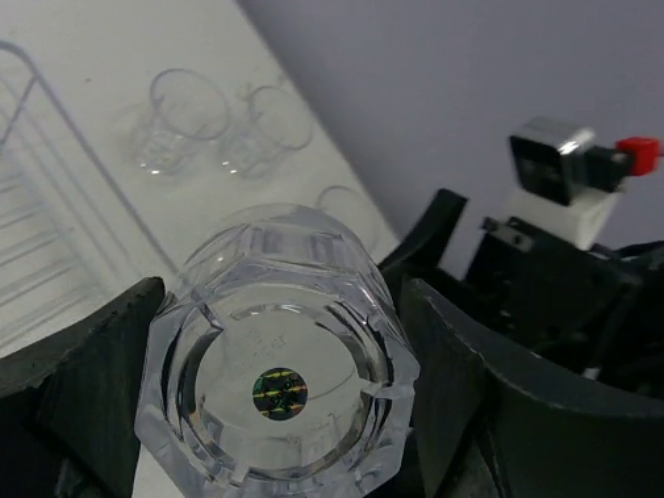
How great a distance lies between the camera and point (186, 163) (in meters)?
0.569

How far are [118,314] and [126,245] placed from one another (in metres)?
0.405

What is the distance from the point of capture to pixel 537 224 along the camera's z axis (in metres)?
0.299

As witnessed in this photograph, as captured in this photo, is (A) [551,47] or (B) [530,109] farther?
(B) [530,109]

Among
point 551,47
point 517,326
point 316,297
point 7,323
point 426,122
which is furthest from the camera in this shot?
point 426,122

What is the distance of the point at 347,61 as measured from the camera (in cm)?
73.1

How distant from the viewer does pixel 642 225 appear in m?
0.601

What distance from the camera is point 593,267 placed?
0.253m

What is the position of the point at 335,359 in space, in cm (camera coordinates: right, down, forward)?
(0.1, 2.6, 12.1)

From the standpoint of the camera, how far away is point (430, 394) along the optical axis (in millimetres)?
115

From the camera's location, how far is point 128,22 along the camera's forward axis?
1.953 ft

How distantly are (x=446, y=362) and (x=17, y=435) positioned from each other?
0.248 ft

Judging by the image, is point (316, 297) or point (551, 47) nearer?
point (316, 297)

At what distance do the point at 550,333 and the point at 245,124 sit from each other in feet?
1.607

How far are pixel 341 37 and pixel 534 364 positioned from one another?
28.09 inches

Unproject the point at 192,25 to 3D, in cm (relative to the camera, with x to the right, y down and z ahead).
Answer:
(-18.5, -29.7, 65.9)

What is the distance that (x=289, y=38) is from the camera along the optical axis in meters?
0.772

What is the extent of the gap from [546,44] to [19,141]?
0.563 m

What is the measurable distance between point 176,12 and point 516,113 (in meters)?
0.453

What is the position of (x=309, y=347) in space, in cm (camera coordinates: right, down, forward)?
(-0.5, 2.3, 12.0)

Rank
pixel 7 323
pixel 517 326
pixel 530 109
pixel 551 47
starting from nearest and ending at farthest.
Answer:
pixel 517 326
pixel 7 323
pixel 551 47
pixel 530 109

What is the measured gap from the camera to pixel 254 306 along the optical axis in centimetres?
11.7

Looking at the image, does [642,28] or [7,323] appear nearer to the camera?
[7,323]
